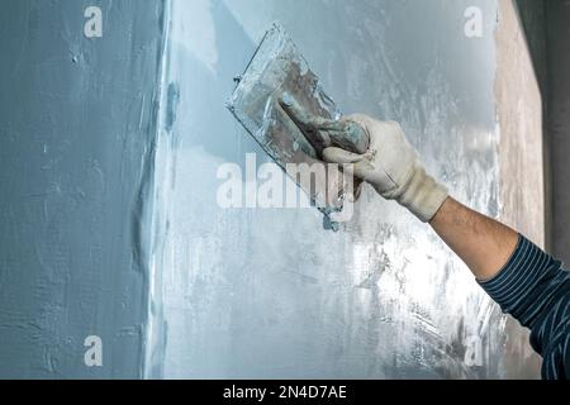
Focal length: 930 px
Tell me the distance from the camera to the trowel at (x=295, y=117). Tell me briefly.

About 45 in from the camera.

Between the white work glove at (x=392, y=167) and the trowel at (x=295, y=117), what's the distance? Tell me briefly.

Straight line: 6 in.

